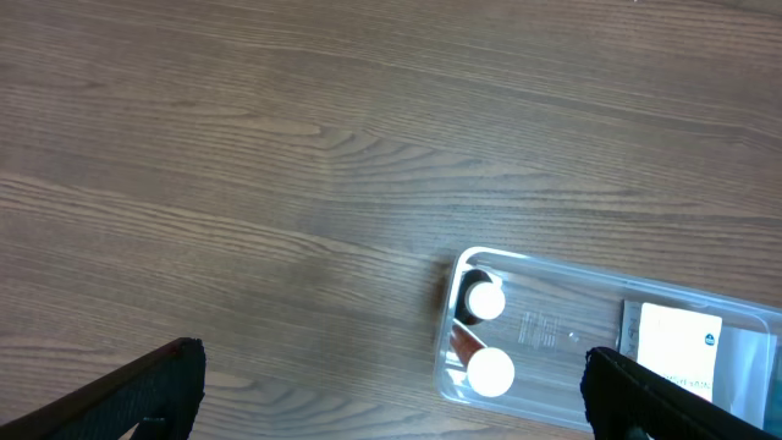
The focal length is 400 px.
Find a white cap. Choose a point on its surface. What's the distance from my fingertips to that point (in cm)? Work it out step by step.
Where the fingertips would meet: pixel (389, 361), depth ≈ 9.5 cm
White cap: pixel (490, 367), depth ≈ 28.7 cm
Ahead = object depth − fingertip depth = 28.7 − 9.5 = 19.2 cm
Right of the fingertips ≈ 7.2 cm
Down from the fingertips ≈ 7.2 cm
Distance = √(ahead² + right² + down²) = √(19.2² + 7.2² + 7.2²) = 21.7 cm
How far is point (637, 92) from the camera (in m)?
0.470
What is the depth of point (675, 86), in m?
0.474
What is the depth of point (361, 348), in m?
0.420
